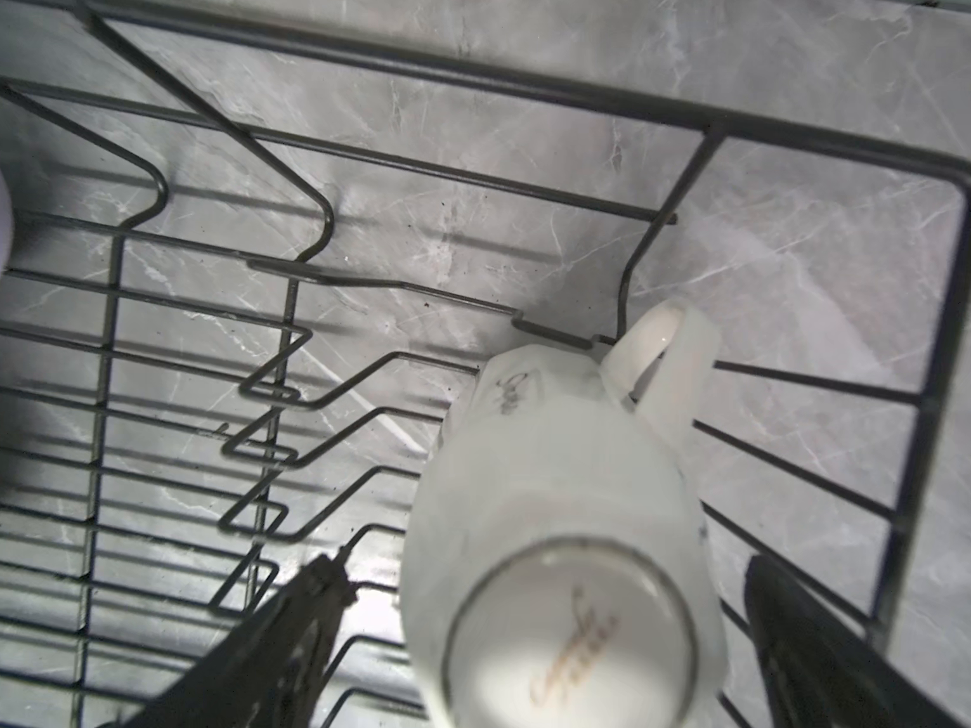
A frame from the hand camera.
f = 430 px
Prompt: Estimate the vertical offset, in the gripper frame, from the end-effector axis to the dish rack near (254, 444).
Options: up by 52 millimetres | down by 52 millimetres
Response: down by 52 millimetres

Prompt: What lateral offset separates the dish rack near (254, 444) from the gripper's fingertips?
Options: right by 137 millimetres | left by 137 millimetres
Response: left by 137 millimetres

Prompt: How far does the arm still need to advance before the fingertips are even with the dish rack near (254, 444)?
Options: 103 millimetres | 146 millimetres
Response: 103 millimetres

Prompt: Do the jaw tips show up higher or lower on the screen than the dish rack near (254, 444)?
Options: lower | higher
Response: lower

